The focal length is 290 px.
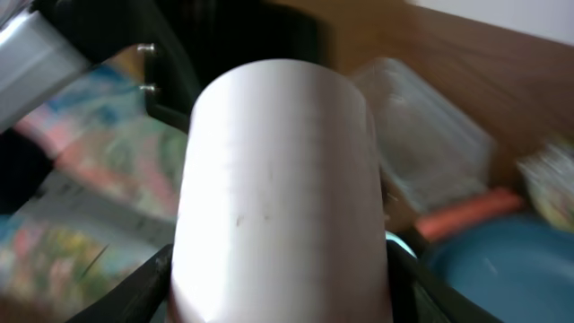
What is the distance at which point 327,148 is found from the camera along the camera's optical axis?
8.0 cm

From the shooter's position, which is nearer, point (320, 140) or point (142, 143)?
point (320, 140)

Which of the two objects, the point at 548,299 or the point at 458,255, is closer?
the point at 548,299

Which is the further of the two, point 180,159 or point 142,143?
point 180,159

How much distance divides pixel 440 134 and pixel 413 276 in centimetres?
50.1

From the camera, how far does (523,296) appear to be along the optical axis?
12.80 inches

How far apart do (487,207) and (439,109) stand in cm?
16.0

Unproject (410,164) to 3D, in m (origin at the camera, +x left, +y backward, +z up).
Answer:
(-0.223, -0.515, -0.008)

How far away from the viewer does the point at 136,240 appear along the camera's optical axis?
43.4 cm

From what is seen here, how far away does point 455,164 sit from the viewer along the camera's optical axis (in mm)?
462

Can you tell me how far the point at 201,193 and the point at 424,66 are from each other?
0.713 metres

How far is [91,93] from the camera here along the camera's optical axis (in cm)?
83.7

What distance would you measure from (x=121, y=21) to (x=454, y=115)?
16.56 inches

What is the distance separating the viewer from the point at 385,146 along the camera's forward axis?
57.2 centimetres

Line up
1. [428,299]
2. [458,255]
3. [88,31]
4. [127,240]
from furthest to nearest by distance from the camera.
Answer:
1. [127,240]
2. [458,255]
3. [88,31]
4. [428,299]

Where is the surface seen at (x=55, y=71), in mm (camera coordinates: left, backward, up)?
(183, -231, 71)

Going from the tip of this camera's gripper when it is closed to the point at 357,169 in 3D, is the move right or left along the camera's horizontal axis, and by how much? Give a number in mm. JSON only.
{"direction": "right", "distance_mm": 21}

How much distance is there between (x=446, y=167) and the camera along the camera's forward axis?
47.4 centimetres

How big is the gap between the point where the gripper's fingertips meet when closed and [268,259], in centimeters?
3.0

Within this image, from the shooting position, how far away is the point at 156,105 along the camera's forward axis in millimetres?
153

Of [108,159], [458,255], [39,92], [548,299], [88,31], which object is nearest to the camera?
[88,31]

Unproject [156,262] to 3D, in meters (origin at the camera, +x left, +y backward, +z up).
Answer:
(0.037, -0.083, -0.029)

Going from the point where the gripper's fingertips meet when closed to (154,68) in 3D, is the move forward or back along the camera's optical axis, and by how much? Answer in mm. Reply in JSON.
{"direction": "forward", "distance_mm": 55}

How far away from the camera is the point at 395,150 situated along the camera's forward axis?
0.552 m

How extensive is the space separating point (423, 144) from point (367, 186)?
1.639ft

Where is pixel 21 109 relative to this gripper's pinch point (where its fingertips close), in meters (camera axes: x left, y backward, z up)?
(0.232, -0.160, 0.079)
